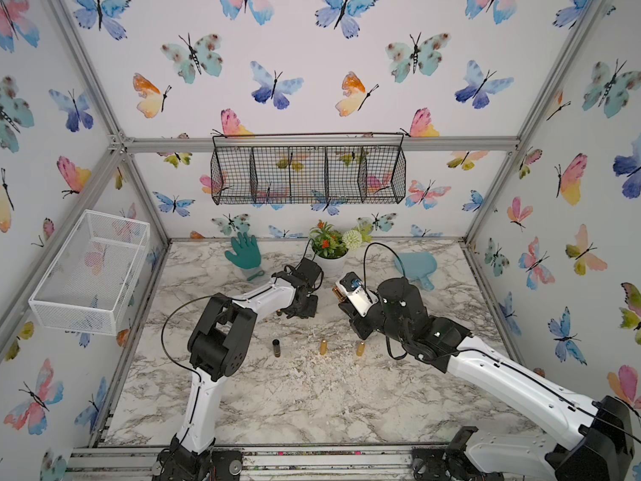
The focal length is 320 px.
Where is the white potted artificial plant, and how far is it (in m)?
(323, 236), 1.007 m
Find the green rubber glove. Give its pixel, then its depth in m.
(247, 258), 1.184 m
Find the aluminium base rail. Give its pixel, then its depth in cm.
(333, 466), 76.7 cm
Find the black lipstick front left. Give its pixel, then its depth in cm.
(277, 350), 91.3 cm
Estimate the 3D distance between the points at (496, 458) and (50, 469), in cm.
92.4
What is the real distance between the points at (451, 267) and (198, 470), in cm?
99.4
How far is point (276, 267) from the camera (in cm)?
115.2
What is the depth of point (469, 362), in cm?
49.8
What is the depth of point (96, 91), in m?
0.828
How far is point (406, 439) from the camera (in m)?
0.799
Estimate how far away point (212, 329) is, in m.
0.597
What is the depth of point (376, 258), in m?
1.181
